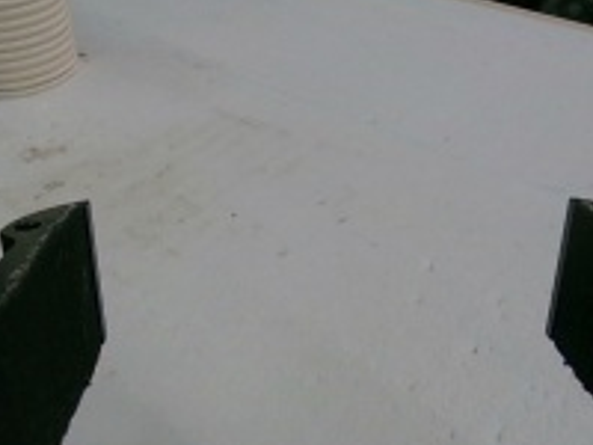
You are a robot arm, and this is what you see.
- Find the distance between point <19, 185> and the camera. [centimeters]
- roughly 28.1 centimeters
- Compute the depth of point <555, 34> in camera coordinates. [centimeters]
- roughly 43.6 centimeters
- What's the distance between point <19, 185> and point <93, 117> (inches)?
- roughly 2.6 inches
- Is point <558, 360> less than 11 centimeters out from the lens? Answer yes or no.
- no
